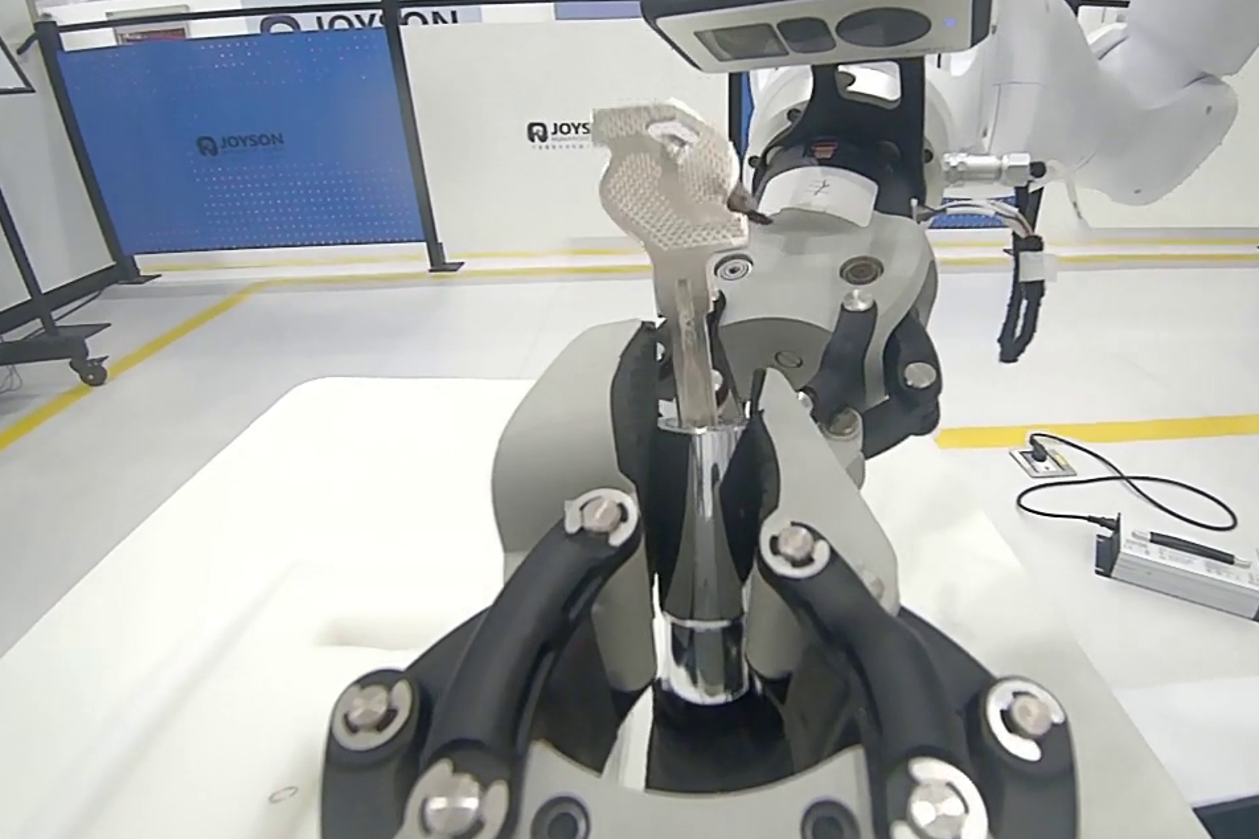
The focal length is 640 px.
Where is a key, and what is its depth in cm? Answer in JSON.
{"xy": [664, 184], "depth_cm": 11.8}
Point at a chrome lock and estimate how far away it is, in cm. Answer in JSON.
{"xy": [700, 549], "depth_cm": 11.7}
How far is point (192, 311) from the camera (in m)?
2.613
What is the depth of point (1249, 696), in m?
0.586
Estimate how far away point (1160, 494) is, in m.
1.420
